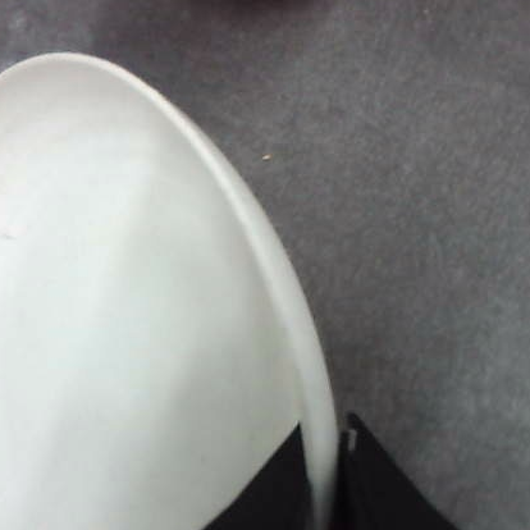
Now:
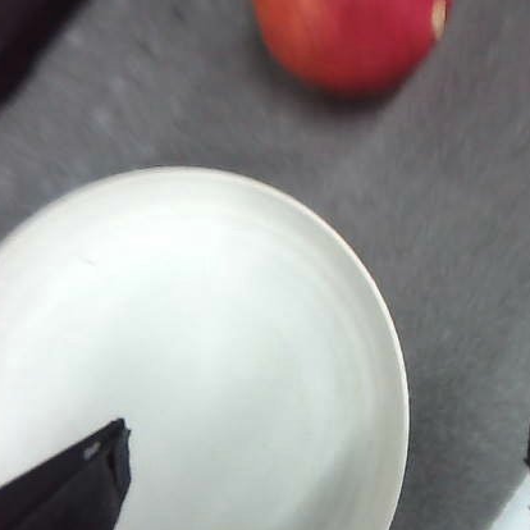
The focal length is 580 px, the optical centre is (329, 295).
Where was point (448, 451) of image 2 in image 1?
[480, 428]
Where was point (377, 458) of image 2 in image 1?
hidden
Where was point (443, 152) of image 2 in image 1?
[427, 23]
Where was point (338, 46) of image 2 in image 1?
out of view
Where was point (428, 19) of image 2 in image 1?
out of view
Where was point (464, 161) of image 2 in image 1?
[457, 30]
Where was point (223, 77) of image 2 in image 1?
out of view
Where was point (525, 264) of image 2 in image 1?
out of view
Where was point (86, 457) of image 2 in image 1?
on the gripper
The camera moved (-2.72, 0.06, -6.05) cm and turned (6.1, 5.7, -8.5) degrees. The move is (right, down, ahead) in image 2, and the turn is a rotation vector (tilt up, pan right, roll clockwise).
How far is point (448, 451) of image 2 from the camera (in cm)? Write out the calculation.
In image 1: (480, 428)
Lens distortion: small
Corrected for the turn = (480, 428) rotated by (-6.1, -5.7, 8.5) degrees = (398, 509)
Shift in y = 509 - 451 = 58 px
Pixels from centre = 509 - 295 = 214 px
Depth = (focal length × move down - pixels from centre × move ahead) / shift = (580 × 0.06 - 214 × (-6.05)) / 58 = (34.8 - (-1294.7)) / 58 = 1329.5 / 58 = 22.9 cm
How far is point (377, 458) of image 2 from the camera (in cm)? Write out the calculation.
In image 1: hidden, so can't triangulate
Estimated depth ≈ 22.2 cm
